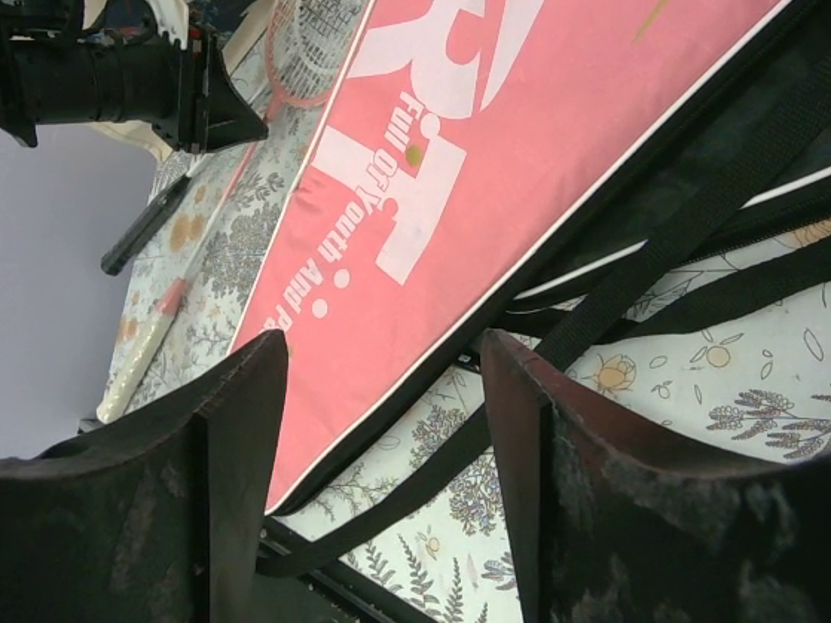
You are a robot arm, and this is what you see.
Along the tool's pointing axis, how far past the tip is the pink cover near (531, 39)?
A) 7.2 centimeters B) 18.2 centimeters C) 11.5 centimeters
B
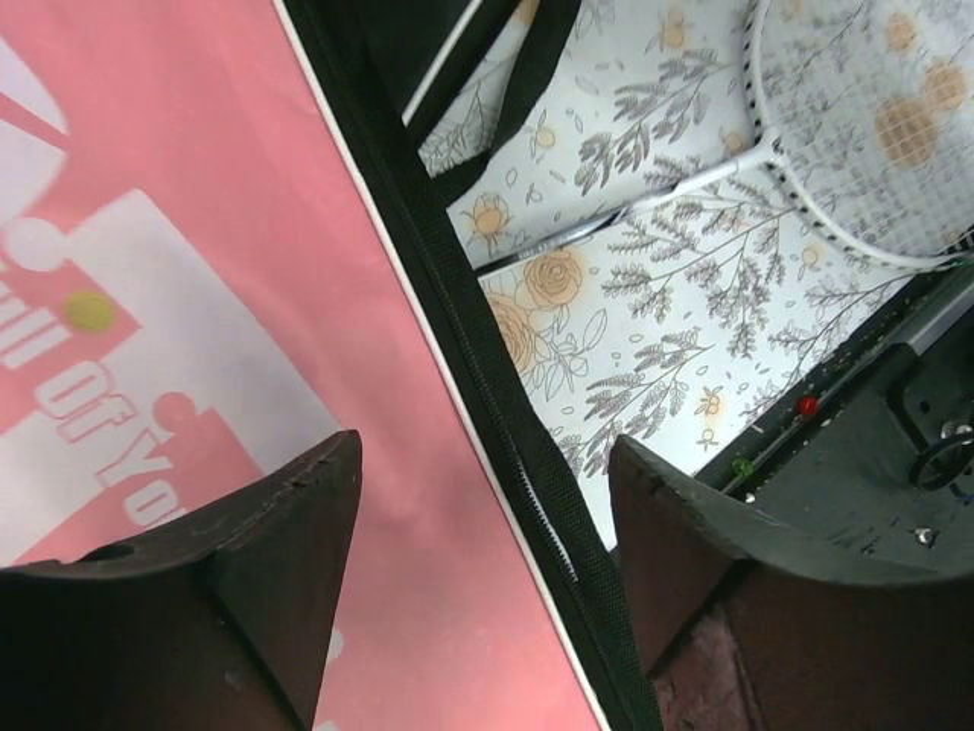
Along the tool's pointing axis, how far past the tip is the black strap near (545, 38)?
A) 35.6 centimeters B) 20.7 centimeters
B
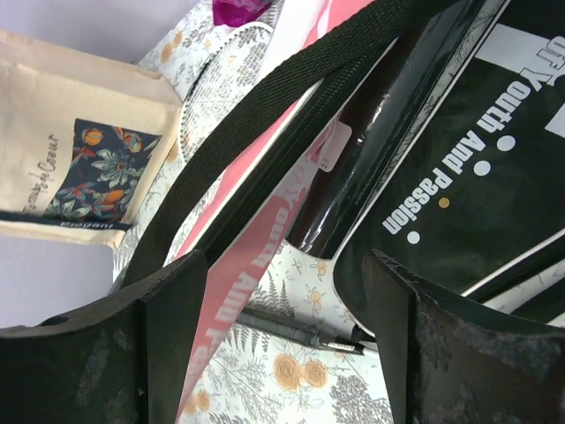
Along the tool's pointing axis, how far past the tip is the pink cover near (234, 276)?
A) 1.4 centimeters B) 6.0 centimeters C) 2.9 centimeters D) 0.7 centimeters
C
